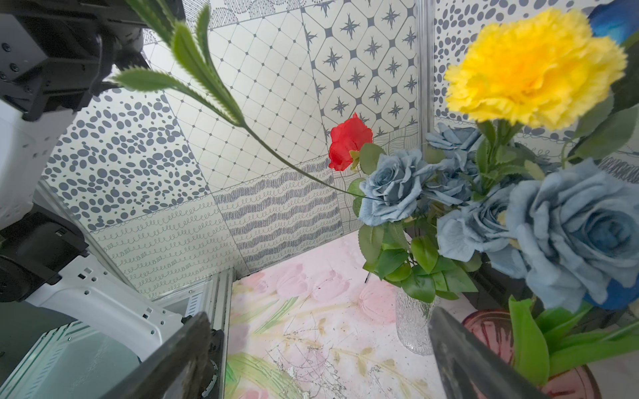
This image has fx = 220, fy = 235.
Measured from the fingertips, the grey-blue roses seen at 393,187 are 20 centimeters away.
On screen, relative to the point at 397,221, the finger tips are lower.
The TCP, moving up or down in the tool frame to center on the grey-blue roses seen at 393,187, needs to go 2 centimeters down.
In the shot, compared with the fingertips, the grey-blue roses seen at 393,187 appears higher.
